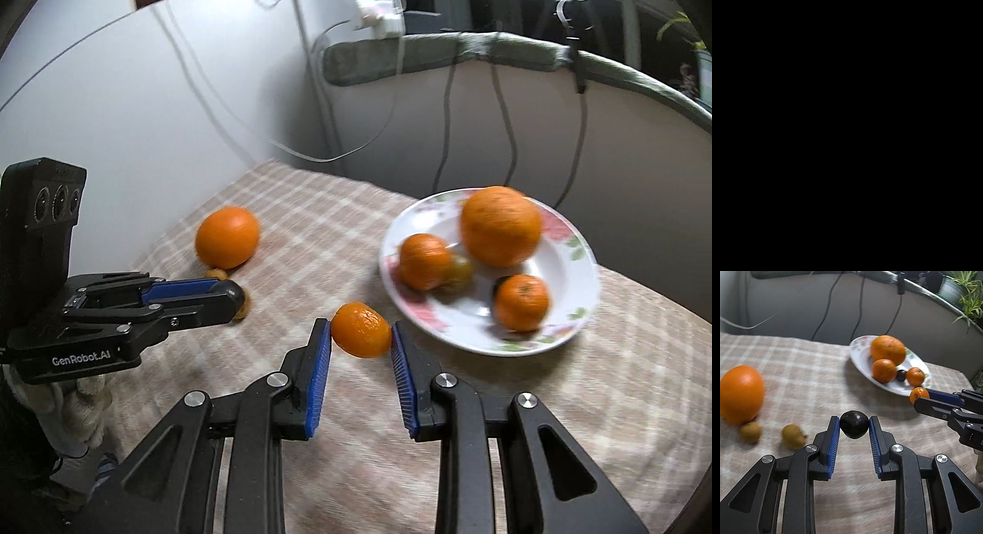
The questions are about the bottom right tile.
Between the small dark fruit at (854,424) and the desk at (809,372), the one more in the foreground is the small dark fruit.
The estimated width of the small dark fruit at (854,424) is 2.4 cm.
